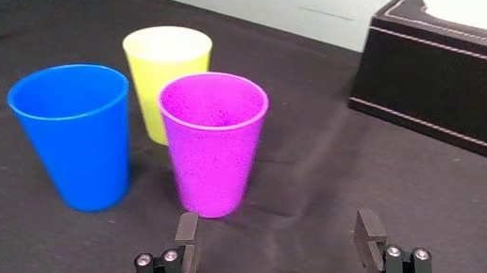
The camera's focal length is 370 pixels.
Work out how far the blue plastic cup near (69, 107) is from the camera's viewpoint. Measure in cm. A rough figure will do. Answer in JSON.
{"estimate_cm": 25}

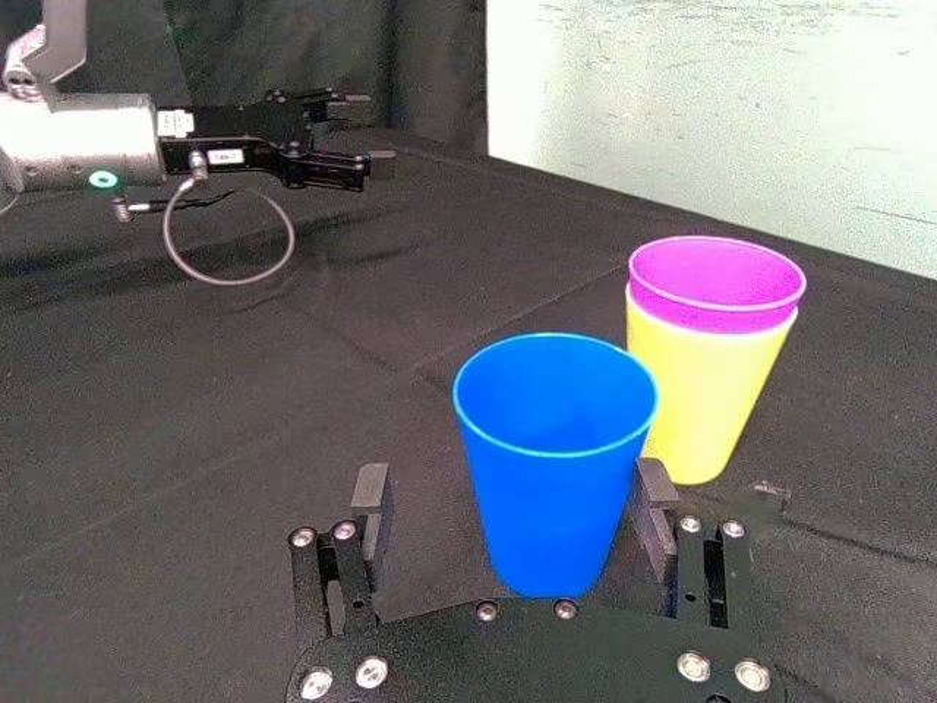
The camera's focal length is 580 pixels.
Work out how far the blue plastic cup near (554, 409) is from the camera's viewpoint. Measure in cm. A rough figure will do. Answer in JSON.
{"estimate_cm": 22}

